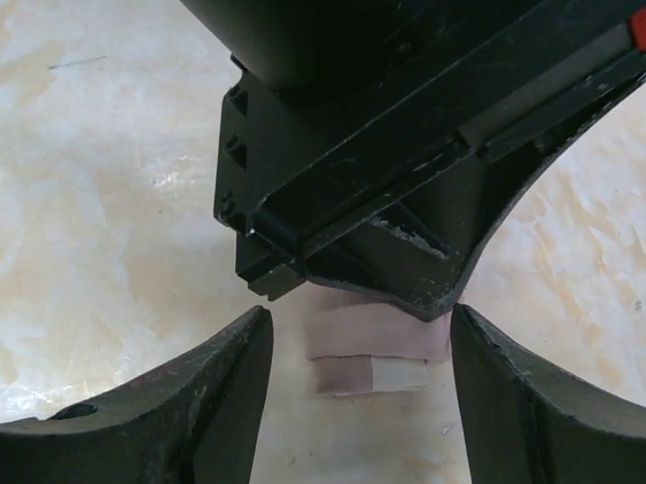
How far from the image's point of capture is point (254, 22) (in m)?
0.077

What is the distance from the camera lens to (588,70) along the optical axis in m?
0.073

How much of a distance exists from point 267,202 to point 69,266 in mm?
115

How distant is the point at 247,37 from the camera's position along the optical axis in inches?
3.19

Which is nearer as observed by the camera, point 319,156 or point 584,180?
point 319,156

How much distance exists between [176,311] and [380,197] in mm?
109

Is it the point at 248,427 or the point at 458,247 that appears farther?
the point at 458,247

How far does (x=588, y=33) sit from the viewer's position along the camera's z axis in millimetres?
67

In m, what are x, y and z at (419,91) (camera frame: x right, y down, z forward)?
(0.014, -0.022, 0.072)

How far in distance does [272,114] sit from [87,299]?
10.7 centimetres

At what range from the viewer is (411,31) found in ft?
0.246

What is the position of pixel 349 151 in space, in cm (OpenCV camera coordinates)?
(0.4, -1.4, 7.8)

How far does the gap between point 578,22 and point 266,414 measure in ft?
0.483

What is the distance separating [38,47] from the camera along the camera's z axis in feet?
0.629

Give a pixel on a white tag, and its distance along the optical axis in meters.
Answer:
(401, 375), 0.174 meters

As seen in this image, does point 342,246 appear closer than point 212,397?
No

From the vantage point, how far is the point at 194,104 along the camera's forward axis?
0.199 m

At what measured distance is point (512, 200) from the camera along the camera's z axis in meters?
0.118
